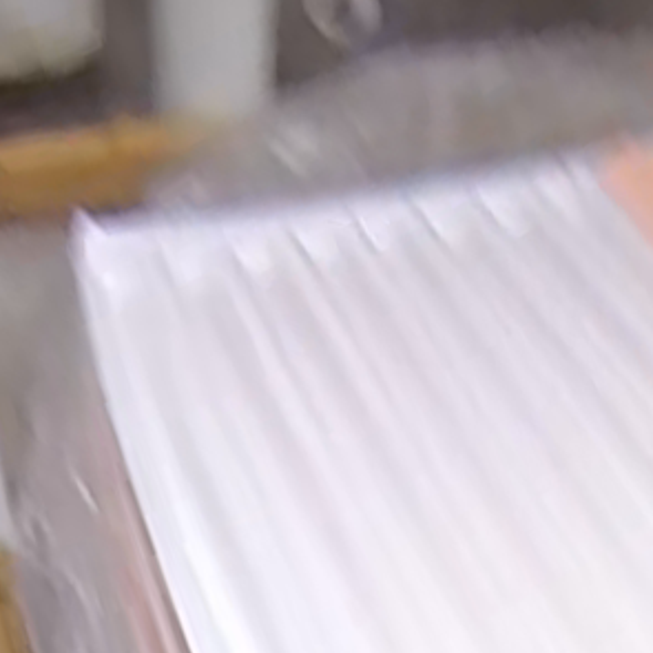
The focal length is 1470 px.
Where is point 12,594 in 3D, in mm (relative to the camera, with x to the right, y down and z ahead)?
(-126, 107, 581)

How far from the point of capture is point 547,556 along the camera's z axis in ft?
2.490

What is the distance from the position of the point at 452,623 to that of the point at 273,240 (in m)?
0.235

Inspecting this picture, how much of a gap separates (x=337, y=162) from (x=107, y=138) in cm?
22.5

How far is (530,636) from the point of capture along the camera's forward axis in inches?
29.95

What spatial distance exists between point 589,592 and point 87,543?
0.936 feet

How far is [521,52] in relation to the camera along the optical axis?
738 mm

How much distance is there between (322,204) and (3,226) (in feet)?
0.831

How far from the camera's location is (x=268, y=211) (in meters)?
0.658

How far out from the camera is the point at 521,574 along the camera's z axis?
755mm

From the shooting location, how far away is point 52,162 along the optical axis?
84.4cm

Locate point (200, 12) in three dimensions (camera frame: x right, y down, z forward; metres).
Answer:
(-0.079, -0.196, 0.932)

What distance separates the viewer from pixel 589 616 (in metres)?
0.768

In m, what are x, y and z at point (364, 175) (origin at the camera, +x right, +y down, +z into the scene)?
(0.017, -0.068, 0.675)

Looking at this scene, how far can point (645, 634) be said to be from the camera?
2.543ft

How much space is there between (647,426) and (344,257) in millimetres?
193

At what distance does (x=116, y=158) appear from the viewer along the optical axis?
0.850 m

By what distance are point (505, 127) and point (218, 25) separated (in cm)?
29.5
